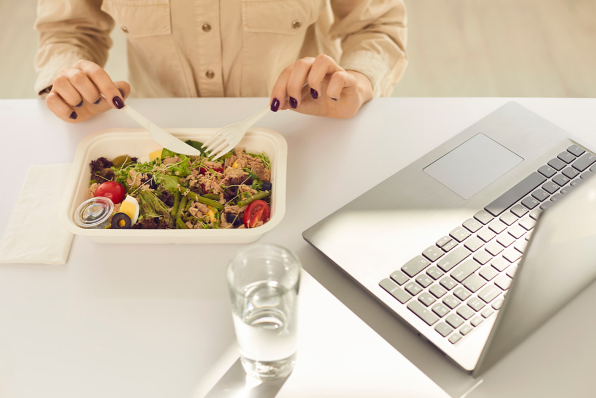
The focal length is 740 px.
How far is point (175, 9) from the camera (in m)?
0.922
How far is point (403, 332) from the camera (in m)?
0.678
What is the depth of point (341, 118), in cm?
87.3
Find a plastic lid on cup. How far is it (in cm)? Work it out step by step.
Location: (94, 212)
Opposite edges: (75, 222), (113, 203)
Span in the image = √((113 - 75)² + (222 - 203)²) = 42 px
True span ≈ 4.3 cm
Distance = focal length × true span / span in the image = 740 × 4.3 / 42 = 75.8 cm
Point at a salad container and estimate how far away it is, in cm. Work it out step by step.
Location: (145, 147)
Opposite edges: (66, 187), (284, 183)
Span in the image = √((284 - 66)² + (187 - 183)²) = 218 px
True span ≈ 23.1 cm
Distance = focal length × true span / span in the image = 740 × 23.1 / 218 = 78.4 cm
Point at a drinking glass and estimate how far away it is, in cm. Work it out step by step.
Location: (264, 308)
Opposite edges: (261, 243), (269, 378)
Span in the image = √((269 - 261)² + (378 - 243)²) = 135 px
True span ≈ 11.5 cm
Distance = focal length × true span / span in the image = 740 × 11.5 / 135 = 63.0 cm
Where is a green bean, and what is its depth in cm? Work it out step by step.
Location: (204, 200)
Opposite edges: (186, 193), (223, 207)
Span in the image = √((223 - 186)² + (207 - 193)²) = 40 px
True span ≈ 4.1 cm
Distance = focal length × true span / span in the image = 740 × 4.1 / 40 = 75.8 cm
